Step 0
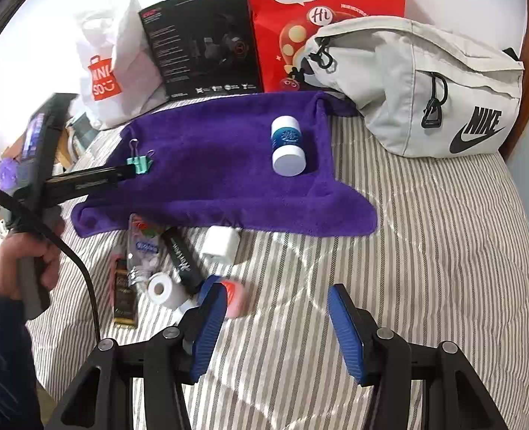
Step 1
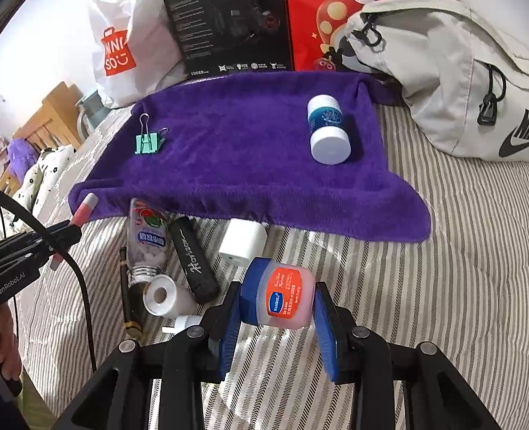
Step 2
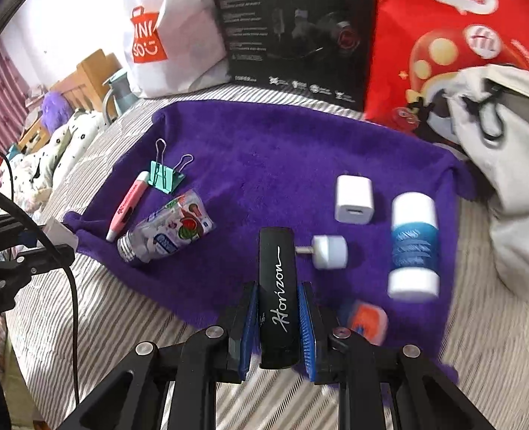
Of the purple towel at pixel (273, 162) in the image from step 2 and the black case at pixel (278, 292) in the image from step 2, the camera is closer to the black case.
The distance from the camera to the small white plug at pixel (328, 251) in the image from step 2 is 14.6 cm.
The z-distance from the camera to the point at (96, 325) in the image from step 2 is 16.5 cm.
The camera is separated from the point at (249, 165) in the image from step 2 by 22.6 cm.
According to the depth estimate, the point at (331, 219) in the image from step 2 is 18.2 cm from the camera.
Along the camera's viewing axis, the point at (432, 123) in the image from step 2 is 18.4 cm out.
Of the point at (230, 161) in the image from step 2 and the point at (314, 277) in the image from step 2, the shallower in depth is the point at (314, 277) in the image from step 2.
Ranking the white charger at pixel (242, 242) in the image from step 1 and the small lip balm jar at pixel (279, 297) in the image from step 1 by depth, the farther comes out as the white charger.
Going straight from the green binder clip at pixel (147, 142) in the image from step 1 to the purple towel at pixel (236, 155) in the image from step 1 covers 13.5 cm.
